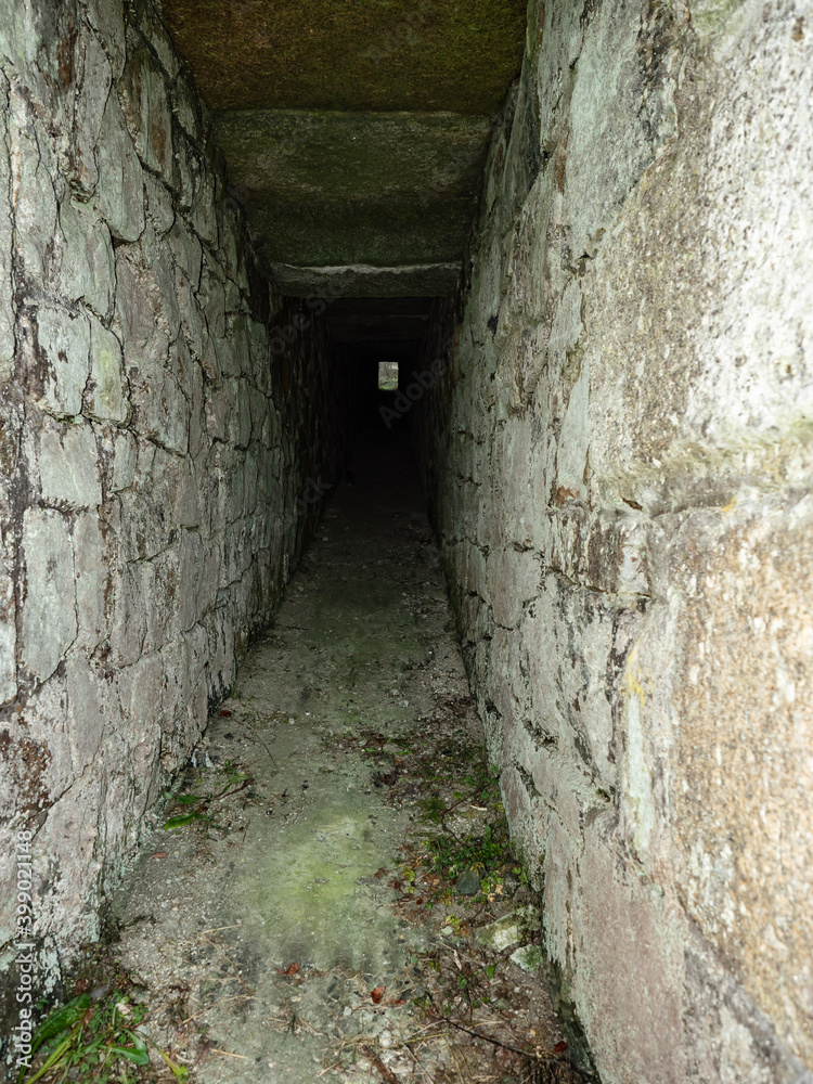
**Question:** Okay, and how long is the stone block at [31, 190]?
Options: 4.2 feet | 2.2 feet | 8.3 feet | 1.1 feet
**Answer:** 1.1 feet

**Question:** For this photo, is the stone block at [31, 190] or the concrete ceiling slab at [369, 281] closer to the camera?
Options: the stone block | the concrete ceiling slab
**Answer:** the stone block

**Question:** The concrete ceiling slab at [369, 281] — real length?
Options: 6.7 feet | 11.3 feet | 2.4 feet | 4.0 feet
**Answer:** 2.4 feet

**Question:** What is the distance between the stone block at [31, 190] and the concrete ceiling slab at [369, 281], measured point to point?
Options: 6.1 feet | 9.3 feet
**Answer:** 6.1 feet

